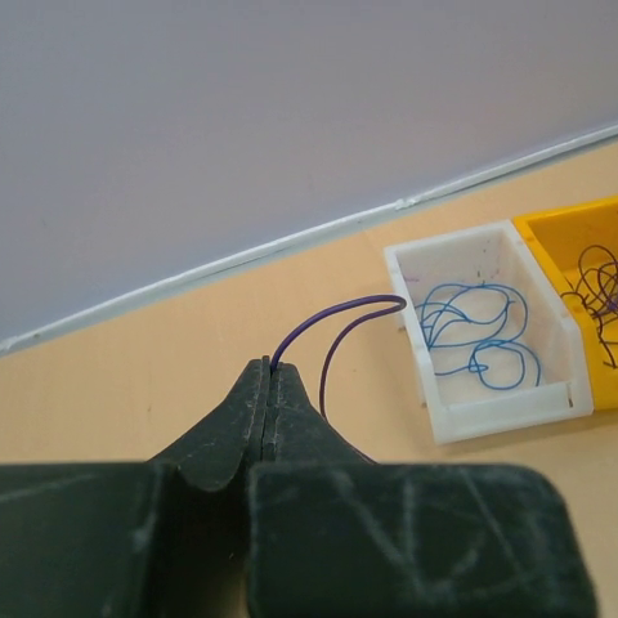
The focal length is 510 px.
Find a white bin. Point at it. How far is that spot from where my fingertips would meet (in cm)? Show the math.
Where the fingertips would meet: pixel (273, 371), depth ≈ 14.9 cm
White bin: pixel (488, 254), depth ≈ 47.7 cm
Forward = object depth - fingertip depth = 47.7 - 14.9 = 32.8 cm
Right of the fingertips ≈ 19.1 cm
Down from the fingertips ≈ -7.5 cm
Straight-line distance = √(forward² + right² + down²) = √(32.8² + 19.1² + (-7.5)²) = 38.7 cm
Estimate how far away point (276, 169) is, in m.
0.58
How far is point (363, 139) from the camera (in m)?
0.58
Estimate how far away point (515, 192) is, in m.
0.61
